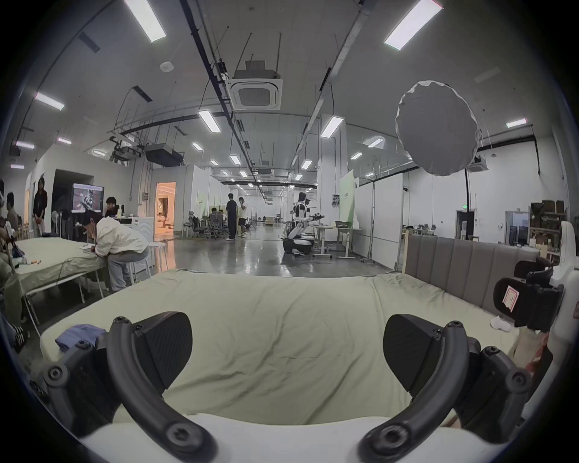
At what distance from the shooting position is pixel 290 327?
0.58m

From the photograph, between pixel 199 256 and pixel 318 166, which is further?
pixel 318 166

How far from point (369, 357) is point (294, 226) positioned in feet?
13.51

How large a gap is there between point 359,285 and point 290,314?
1.913 ft

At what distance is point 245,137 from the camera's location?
309.65 inches

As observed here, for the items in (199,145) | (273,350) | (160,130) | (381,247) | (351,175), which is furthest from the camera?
(199,145)

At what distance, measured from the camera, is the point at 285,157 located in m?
8.80

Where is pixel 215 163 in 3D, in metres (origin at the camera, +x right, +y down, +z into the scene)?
(-3.870, -3.570, 8.035)

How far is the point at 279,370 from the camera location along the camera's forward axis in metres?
0.37

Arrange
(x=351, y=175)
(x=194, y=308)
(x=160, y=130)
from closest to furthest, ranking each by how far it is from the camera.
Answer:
(x=194, y=308), (x=351, y=175), (x=160, y=130)

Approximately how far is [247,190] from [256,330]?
8.07m

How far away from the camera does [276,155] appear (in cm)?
874.9

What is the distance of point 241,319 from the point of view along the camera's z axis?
0.62 m

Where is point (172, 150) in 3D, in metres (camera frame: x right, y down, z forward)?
(-4.685, -3.259, 5.365)

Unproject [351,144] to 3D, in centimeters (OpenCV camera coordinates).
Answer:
(315.7, -444.1, 771.7)

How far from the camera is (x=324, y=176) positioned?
6375mm

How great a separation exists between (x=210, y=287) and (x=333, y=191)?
6.15 meters

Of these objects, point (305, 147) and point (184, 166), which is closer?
point (184, 166)

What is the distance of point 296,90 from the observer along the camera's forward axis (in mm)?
4493

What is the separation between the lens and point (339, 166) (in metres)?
6.29

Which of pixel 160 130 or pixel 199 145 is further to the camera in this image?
pixel 199 145

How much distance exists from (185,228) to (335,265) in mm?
5881

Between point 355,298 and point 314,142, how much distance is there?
7.71m
